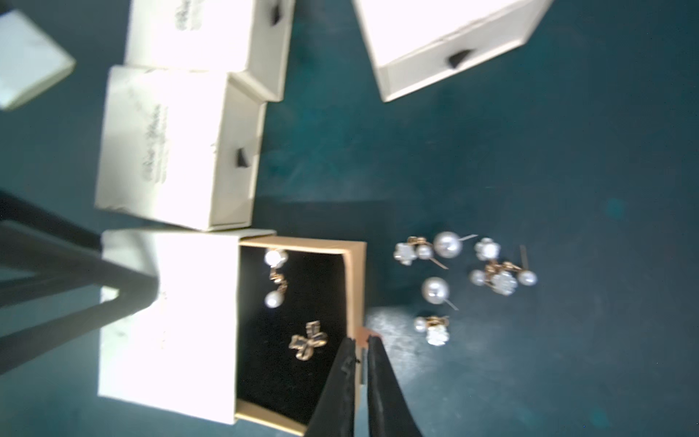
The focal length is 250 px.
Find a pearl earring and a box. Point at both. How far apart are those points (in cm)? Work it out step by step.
Pearl earring: pixel (275, 255), depth ≈ 13.4 cm
Box: pixel (183, 123), depth ≈ 13.6 cm
Offset in the image plane ≈ 8.6 cm
Depth offset = 13.6 − 13.4 = 0.2 cm
Total distance = √(offset in the image plane² + depth offset²) = √(8.6² + 0.2²) = 8.6 cm
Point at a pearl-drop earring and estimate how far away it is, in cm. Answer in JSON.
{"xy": [435, 287], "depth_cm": 13.7}
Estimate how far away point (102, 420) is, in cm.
18.8
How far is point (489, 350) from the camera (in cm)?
13.9
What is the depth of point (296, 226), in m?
0.161
